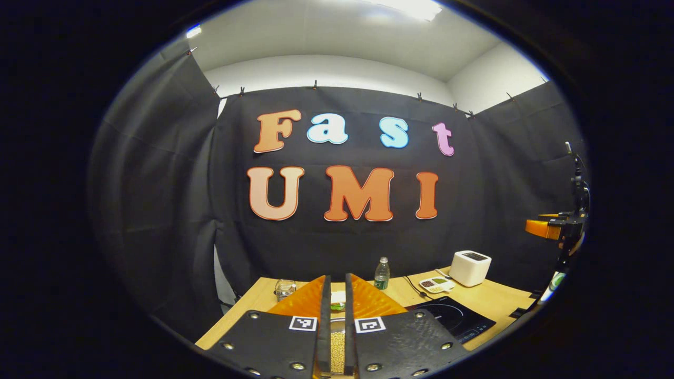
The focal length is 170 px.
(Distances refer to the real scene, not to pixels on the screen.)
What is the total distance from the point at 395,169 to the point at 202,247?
1.110 m

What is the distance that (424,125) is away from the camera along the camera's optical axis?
2.824ft

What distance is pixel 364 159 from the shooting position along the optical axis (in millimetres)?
833

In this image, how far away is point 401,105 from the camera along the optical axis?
0.869 meters

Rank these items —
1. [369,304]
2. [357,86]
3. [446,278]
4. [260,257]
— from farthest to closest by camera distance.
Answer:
[357,86] → [260,257] → [446,278] → [369,304]

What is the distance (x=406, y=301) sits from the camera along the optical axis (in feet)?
1.607

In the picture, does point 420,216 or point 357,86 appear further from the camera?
point 357,86

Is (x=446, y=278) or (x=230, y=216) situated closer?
(x=446, y=278)

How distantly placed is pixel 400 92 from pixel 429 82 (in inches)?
18.08

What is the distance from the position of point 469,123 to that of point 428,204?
34.24 inches

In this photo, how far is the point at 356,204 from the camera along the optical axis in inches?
32.14

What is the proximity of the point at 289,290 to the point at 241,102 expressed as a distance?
4.057 ft

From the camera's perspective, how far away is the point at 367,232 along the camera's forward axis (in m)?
0.812

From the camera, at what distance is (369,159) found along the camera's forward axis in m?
0.834

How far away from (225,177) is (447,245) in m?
1.407

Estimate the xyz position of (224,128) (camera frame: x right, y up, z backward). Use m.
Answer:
(-0.722, 0.454, -0.814)

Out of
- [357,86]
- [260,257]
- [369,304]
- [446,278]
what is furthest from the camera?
[357,86]

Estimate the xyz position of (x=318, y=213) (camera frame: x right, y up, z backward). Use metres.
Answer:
(-0.093, -0.128, -0.814)

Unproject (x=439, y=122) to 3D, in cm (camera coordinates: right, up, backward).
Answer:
(68.7, 52.3, -87.0)

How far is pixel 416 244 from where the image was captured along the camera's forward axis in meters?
0.810

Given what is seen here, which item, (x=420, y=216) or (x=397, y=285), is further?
(x=420, y=216)

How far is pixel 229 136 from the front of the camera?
81.9 centimetres

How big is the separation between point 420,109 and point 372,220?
0.869 m
